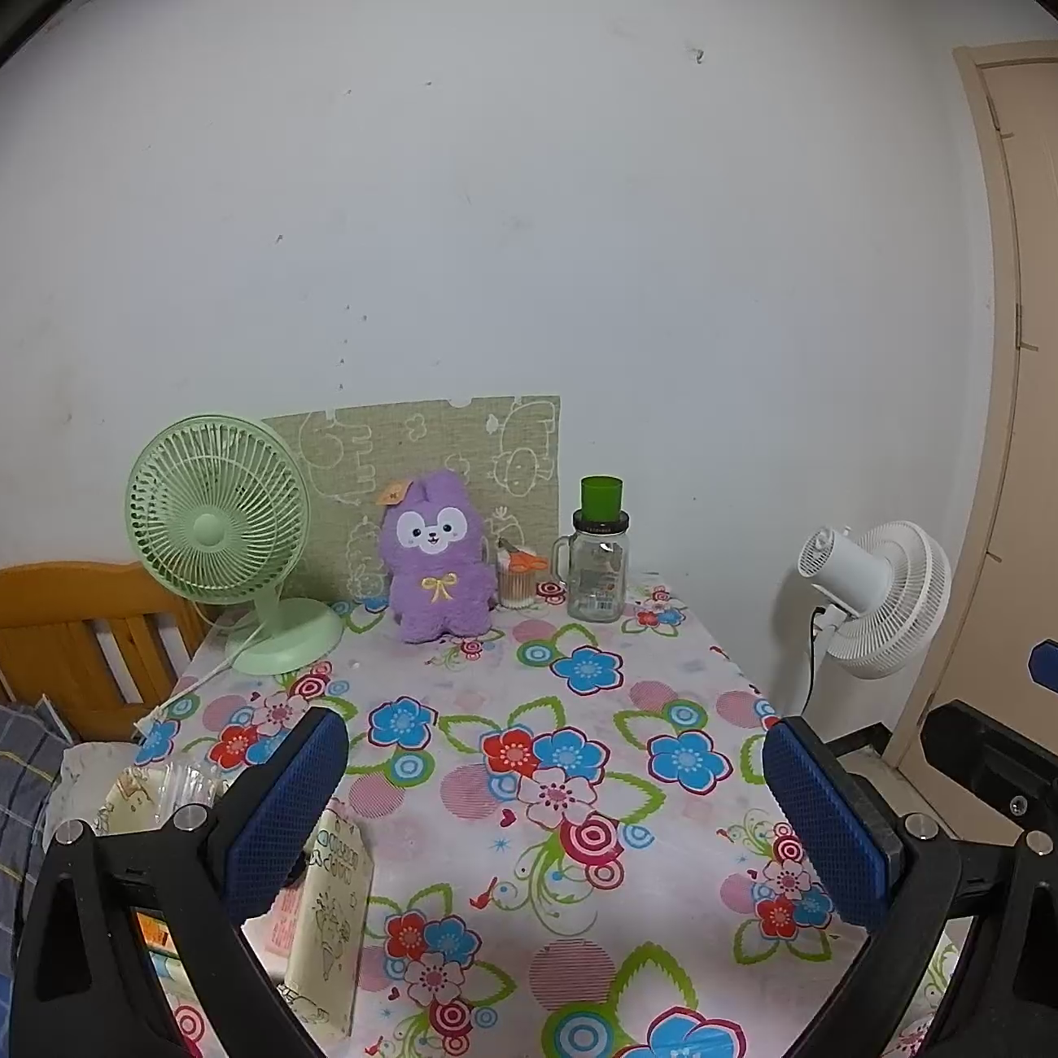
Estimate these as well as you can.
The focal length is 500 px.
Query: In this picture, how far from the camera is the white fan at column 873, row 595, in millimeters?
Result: About 715 mm.
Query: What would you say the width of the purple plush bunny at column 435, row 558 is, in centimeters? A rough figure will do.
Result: Something like 13 cm.
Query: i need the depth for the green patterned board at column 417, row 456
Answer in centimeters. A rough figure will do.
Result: I'd say 67 cm.
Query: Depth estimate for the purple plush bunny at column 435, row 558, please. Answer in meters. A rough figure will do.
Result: The purple plush bunny at column 435, row 558 sits about 0.61 m away.
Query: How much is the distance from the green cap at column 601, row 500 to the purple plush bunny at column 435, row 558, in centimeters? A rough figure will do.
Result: Best guess: 22 cm.
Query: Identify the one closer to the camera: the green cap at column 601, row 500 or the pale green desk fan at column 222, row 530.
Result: The pale green desk fan is closest.
